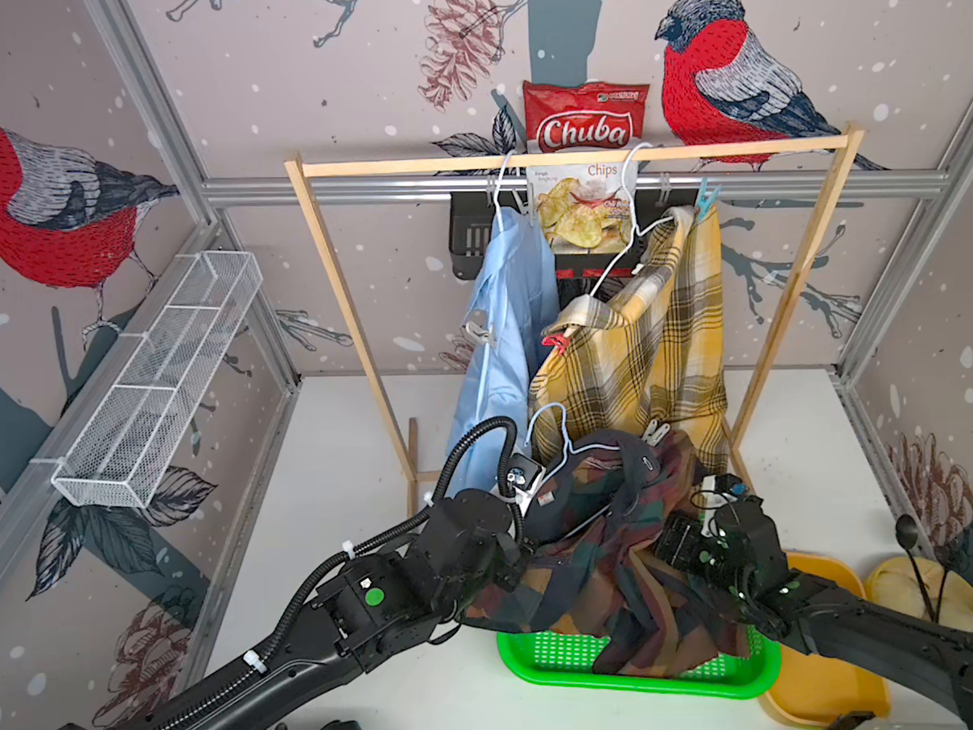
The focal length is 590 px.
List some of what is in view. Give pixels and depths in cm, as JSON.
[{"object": "white hanger of yellow shirt", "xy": [662, 221], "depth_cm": 73.1}, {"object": "black spoon in bowl", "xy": [907, 526], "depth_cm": 90.3}, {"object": "red clothespin", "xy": [562, 342], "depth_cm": 69.5}, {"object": "red Chuba chips bag", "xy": [581, 209], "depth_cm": 87.6}, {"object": "wooden clothes rack", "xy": [852, 144], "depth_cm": 63.3}, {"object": "teal clothespin", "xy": [706, 202], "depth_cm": 79.0}]
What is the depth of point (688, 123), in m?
0.909
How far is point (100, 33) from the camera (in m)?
0.756
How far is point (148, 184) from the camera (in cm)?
85.4
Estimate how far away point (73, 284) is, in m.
0.722
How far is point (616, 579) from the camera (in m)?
0.796
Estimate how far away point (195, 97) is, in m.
0.854
